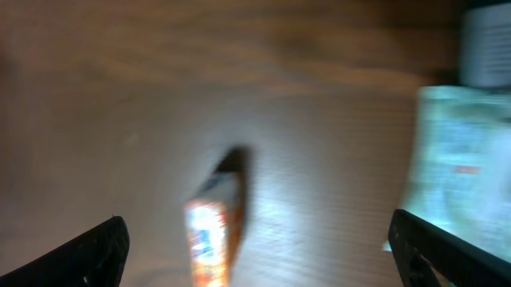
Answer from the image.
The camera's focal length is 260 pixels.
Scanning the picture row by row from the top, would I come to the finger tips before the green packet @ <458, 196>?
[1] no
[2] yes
1
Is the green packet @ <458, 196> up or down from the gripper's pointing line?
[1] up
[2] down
2
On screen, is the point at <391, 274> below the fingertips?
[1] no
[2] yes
2
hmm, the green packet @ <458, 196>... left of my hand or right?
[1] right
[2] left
1
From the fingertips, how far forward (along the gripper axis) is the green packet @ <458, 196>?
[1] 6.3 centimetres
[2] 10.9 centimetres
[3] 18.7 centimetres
1
